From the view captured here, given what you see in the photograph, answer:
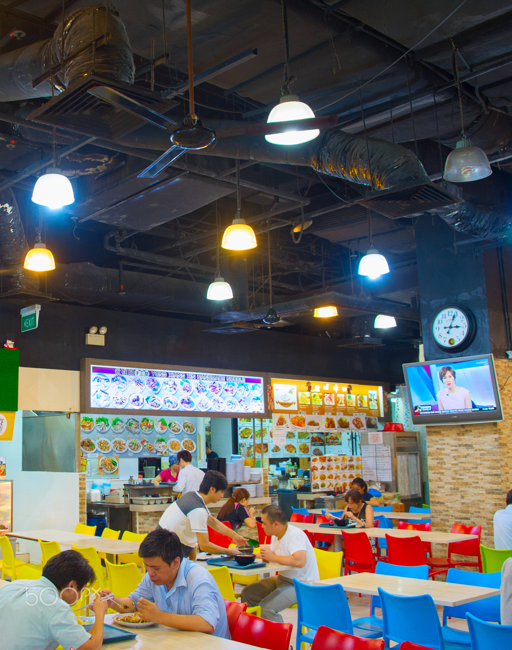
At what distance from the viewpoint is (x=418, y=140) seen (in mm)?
7398

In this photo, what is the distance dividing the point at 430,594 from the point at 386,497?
7827 mm

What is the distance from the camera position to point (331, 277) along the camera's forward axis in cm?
1218

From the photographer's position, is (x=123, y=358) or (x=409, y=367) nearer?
(x=409, y=367)

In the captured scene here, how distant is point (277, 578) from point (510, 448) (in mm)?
4463

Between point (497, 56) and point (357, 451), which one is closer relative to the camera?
point (497, 56)

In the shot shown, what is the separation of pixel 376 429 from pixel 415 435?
146 cm

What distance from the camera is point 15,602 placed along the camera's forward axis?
8.68ft

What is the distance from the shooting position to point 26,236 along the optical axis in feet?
28.2

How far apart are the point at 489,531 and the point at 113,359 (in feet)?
20.9

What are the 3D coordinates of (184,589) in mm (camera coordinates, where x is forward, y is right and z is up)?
(3363, -395, -1466)

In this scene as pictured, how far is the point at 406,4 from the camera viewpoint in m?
4.79

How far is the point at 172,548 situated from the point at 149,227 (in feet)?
17.1

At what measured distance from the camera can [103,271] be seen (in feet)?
30.4

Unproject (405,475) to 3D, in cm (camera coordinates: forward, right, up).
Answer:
(1303, 321, -324)

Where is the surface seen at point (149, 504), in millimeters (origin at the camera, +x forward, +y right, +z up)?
(9695, -1696, -2877)

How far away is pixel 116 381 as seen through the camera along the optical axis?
1012cm

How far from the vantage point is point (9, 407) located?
8750 millimetres

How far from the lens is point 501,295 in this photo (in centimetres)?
856

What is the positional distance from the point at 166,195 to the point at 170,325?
4824mm

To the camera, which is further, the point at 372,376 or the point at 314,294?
the point at 372,376

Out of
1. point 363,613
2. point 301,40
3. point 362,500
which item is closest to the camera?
point 301,40

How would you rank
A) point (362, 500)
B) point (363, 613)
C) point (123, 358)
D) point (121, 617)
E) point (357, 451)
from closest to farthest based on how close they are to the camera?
1. point (121, 617)
2. point (363, 613)
3. point (362, 500)
4. point (123, 358)
5. point (357, 451)
